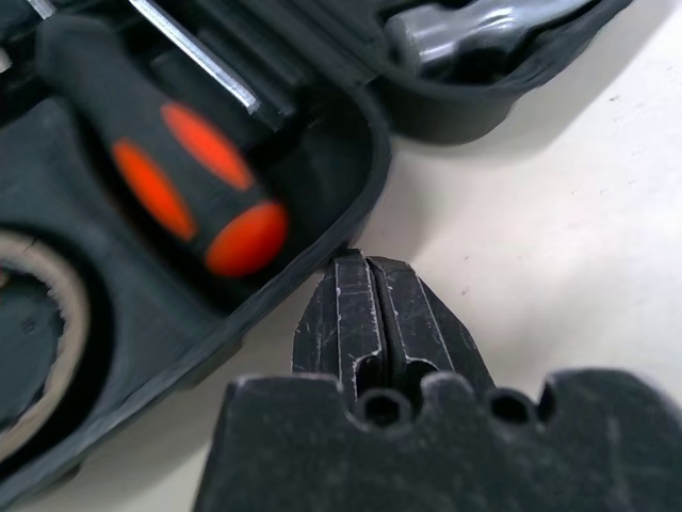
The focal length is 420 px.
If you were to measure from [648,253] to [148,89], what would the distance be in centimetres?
15.3

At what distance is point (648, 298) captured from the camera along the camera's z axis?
121 mm

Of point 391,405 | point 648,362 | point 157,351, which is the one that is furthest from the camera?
point 648,362

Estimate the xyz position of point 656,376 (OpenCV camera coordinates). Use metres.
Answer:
(0.087, 0.033, 0.113)

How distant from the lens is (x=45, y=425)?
0.273 ft

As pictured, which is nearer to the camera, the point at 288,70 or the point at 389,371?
the point at 389,371

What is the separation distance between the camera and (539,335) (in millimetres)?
115

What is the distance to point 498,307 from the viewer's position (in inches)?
4.62

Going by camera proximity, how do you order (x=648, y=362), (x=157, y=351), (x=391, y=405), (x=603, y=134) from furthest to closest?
1. (x=603, y=134)
2. (x=648, y=362)
3. (x=157, y=351)
4. (x=391, y=405)

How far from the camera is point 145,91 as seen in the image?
11.6cm

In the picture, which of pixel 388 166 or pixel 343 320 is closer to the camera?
pixel 343 320

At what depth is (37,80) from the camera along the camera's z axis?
0.418ft

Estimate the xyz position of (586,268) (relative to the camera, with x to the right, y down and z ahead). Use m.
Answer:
(0.073, 0.004, 0.123)

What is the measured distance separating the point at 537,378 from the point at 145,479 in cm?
10.1

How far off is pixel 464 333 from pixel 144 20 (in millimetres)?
135

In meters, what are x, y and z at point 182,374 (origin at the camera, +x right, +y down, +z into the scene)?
(-0.031, 0.024, 0.084)

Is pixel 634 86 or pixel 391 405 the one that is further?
pixel 634 86

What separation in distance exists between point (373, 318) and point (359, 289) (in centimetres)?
1.3

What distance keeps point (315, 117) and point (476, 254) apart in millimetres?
61

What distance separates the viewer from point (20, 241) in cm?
10.2

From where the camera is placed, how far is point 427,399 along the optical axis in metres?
0.061

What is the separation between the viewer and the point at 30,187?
4.22 inches

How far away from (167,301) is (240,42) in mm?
82
